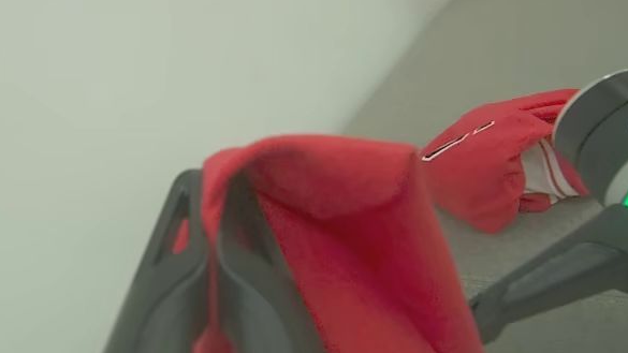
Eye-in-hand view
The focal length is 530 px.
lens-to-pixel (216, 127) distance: 25 inches.
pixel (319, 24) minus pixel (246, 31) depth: 5 inches.
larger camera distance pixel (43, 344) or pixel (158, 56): Pixel (158, 56).
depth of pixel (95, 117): 19 inches.
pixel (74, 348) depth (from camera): 19 inches.
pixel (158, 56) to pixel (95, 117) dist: 4 inches.
